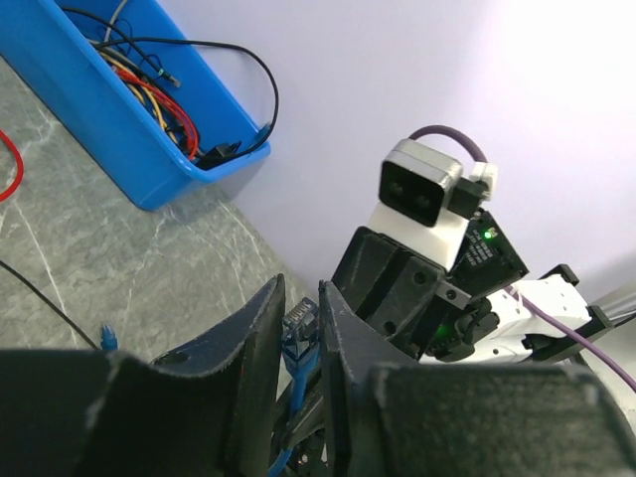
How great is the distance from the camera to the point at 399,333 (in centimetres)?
22.1

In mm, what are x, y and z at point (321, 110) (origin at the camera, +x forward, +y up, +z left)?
(724, 243, -9)

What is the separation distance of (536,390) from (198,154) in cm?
73.7

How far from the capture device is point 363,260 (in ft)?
0.775

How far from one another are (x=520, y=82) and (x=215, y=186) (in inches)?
22.52

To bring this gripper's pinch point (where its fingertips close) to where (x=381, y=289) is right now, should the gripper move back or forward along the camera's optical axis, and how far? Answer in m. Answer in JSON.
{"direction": "forward", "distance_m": 0.083}

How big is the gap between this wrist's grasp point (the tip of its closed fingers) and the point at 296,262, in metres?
0.694

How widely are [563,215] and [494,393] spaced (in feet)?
2.640

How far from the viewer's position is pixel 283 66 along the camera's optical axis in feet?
2.330

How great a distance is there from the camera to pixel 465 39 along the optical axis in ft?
2.093

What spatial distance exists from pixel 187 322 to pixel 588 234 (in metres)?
0.709

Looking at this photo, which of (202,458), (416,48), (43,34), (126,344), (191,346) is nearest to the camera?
(202,458)

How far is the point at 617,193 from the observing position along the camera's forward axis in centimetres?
67.2

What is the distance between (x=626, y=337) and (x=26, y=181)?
105.9 centimetres

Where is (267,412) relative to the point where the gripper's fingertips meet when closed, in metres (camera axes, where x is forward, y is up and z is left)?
(-0.053, -0.025, 0.006)

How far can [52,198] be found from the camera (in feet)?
1.492

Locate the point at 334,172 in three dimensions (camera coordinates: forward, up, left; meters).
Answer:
(0.759, 0.134, -0.034)

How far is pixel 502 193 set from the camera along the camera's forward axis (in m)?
0.712

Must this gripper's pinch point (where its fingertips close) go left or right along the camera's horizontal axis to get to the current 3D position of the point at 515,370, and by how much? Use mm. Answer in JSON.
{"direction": "right", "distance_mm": 23}

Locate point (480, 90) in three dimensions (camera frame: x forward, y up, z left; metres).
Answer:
(0.660, 0.257, -0.280)

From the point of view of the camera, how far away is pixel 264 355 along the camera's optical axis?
3.54 inches

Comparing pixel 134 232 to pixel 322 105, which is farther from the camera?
pixel 322 105

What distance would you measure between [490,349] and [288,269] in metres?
0.422

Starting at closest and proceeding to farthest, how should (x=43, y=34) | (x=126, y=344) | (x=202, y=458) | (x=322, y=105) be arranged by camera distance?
(x=202, y=458), (x=126, y=344), (x=43, y=34), (x=322, y=105)

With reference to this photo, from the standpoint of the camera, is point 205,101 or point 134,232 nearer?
point 134,232

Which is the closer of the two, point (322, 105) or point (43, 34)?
point (43, 34)

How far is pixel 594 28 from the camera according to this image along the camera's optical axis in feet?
1.954
